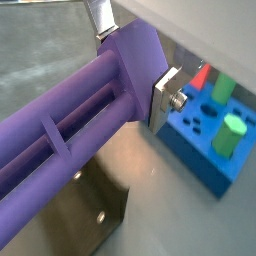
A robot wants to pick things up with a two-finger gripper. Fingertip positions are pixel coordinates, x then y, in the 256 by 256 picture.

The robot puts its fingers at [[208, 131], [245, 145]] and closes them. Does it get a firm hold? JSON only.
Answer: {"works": true}

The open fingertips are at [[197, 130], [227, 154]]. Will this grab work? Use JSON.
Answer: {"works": false, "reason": "slips"}

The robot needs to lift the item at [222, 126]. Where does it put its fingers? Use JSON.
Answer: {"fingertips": [[212, 128], [242, 150]]}

